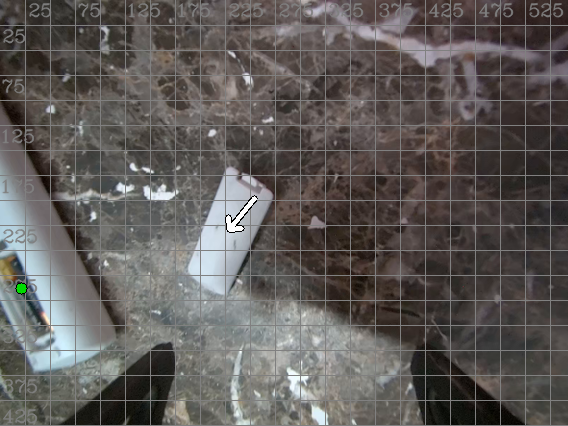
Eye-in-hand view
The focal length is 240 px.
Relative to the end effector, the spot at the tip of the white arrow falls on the left.
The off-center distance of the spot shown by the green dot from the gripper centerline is 15.0cm to the left.
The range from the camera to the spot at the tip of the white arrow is 11.4cm.
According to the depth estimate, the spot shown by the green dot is 13.4cm from the camera.
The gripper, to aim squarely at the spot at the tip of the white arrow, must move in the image up.
